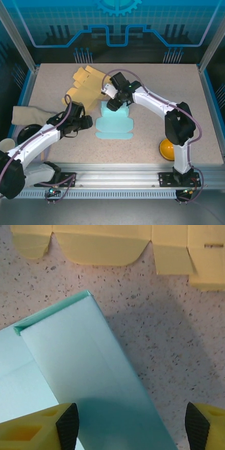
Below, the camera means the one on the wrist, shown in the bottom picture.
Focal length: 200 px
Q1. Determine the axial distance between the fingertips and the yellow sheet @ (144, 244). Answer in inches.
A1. 6.4 in.

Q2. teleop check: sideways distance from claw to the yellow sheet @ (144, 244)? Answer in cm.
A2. 1.4 cm to the right.

